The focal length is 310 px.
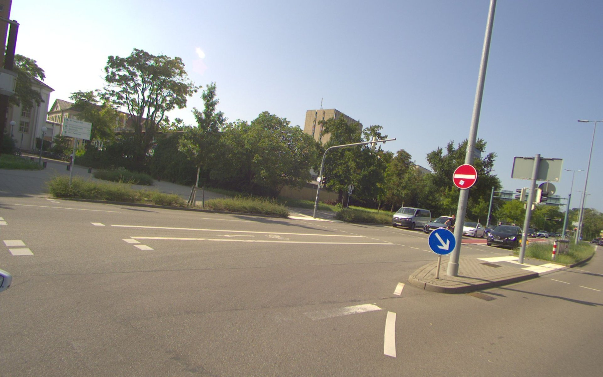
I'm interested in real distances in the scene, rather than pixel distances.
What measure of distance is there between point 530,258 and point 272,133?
20.1 meters

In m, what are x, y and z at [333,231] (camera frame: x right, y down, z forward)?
(1.57, 1.73, 16.21)

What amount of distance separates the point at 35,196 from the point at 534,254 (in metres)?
23.0

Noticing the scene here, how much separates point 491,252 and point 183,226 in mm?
15540

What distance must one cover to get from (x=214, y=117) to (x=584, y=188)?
34.3m

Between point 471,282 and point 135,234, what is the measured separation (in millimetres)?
8320

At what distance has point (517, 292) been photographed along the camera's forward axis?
7.41 m

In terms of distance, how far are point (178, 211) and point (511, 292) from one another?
45.0 ft

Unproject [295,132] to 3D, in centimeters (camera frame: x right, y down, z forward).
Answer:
(-66, -527, 2636)

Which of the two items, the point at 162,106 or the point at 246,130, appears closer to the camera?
the point at 246,130

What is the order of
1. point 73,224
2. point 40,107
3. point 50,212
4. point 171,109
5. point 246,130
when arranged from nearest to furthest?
point 73,224 → point 50,212 → point 246,130 → point 171,109 → point 40,107

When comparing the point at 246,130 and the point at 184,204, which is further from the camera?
the point at 246,130

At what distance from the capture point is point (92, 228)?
794 cm

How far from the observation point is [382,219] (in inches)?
1123

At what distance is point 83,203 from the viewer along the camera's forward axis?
12.8 metres

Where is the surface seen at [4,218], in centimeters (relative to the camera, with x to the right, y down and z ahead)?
(-732, 50, 761)

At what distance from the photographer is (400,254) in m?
11.2

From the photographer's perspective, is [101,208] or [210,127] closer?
[101,208]

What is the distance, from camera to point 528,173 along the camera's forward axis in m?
13.6

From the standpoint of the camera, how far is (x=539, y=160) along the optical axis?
13260 millimetres

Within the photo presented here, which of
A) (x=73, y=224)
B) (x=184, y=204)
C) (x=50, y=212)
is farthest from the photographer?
(x=184, y=204)

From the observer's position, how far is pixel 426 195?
63994mm

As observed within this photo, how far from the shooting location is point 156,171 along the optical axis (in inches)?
1484
